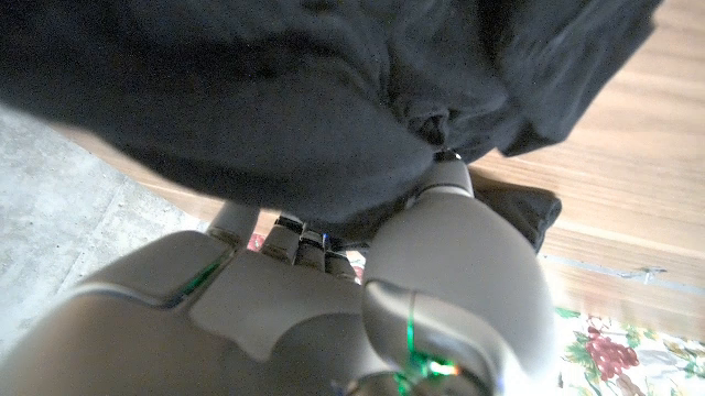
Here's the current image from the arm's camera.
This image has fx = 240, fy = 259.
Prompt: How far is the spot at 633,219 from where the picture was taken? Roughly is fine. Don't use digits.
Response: One hundred thirty-eight millimetres

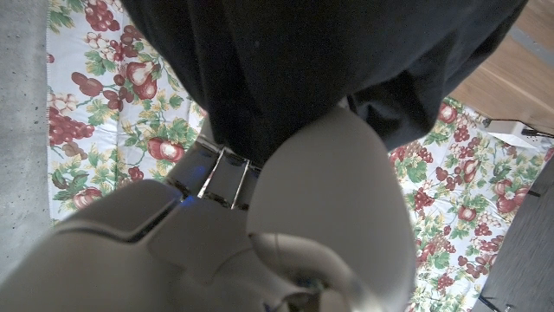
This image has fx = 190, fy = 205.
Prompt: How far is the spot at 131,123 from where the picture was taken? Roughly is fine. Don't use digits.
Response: Five hundred eleven millimetres

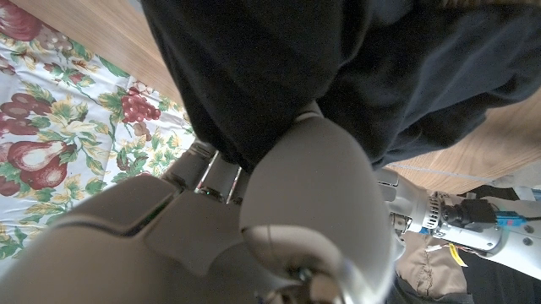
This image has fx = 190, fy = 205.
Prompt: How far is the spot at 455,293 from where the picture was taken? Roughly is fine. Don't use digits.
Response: Eight hundred thirty millimetres

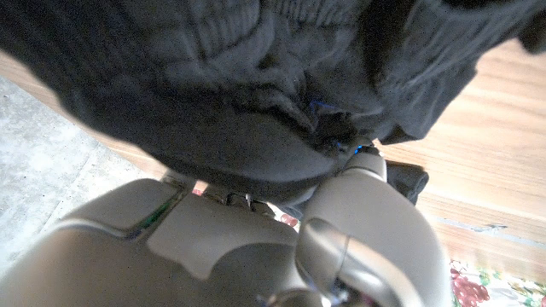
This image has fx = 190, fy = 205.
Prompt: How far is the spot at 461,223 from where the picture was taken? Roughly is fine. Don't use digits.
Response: Two hundred sixty-five millimetres

